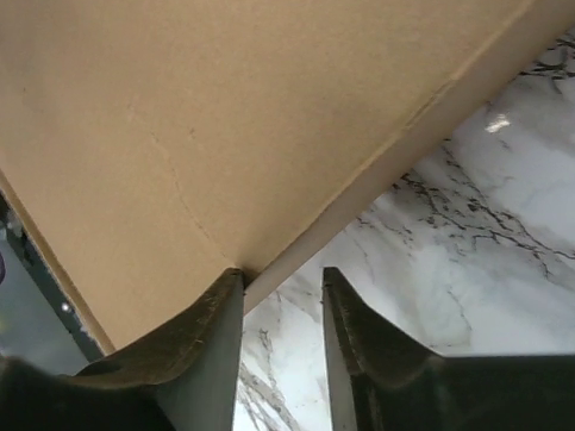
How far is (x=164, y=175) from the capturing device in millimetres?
154

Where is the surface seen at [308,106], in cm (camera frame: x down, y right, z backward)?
(-2.4, 0.5, -10.3)

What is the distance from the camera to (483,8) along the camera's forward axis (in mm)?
72

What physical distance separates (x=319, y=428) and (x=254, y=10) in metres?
0.223

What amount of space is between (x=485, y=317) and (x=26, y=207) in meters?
0.241

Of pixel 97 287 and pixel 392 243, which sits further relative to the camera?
pixel 97 287

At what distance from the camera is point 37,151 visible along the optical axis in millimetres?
224

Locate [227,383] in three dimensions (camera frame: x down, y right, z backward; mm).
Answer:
(37, -13, -102)

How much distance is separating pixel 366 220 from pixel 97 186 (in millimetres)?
110

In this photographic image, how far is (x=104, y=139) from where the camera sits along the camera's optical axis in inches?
6.89

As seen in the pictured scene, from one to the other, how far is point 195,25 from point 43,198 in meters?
0.162

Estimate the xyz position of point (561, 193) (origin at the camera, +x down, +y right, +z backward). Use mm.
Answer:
(-6, 80, -132)

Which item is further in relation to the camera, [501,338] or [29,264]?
[29,264]

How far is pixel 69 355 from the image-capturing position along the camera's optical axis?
0.537 meters

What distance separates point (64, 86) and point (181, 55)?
0.262 ft

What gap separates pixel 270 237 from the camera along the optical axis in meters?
0.126

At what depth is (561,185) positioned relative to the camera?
13.1cm

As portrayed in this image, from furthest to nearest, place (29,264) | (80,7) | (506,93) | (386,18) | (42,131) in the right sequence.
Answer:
(29,264) > (42,131) > (80,7) > (506,93) > (386,18)

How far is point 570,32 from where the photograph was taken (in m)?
0.118

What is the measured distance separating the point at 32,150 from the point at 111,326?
0.094m

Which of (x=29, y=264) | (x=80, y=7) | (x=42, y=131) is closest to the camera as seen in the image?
(x=80, y=7)

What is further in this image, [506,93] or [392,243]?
[392,243]

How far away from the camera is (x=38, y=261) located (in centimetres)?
49.6
